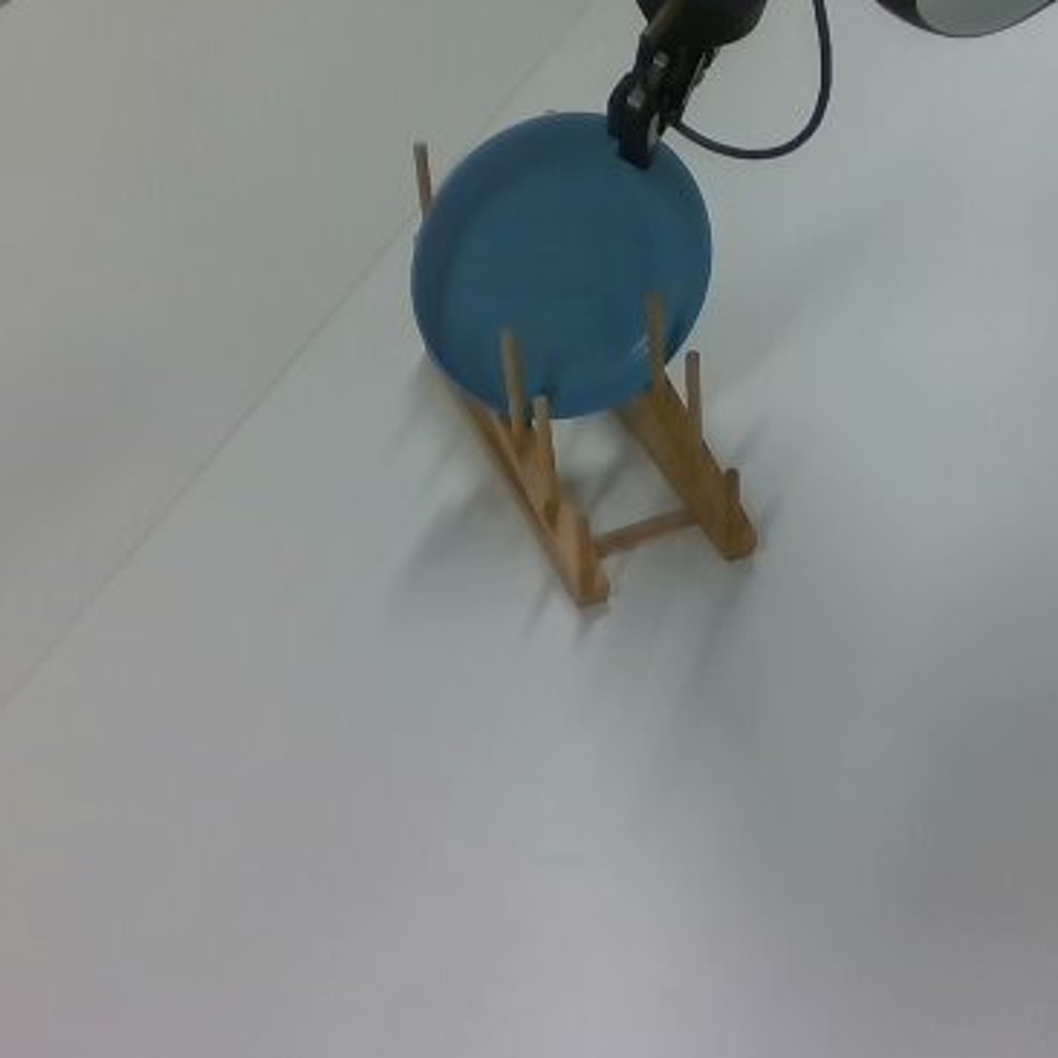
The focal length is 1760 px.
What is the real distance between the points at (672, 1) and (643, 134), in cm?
8.6
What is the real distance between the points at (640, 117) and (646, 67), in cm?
2.8
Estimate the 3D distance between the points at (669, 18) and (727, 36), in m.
0.03
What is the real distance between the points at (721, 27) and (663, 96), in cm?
7.6
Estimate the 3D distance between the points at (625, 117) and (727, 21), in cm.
8.4
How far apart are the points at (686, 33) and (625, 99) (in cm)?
5.0
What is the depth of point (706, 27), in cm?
94.2
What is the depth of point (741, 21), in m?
0.95
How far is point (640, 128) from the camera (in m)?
0.99
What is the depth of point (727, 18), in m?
0.94
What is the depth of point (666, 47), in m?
0.96
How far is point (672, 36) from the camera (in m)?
0.95
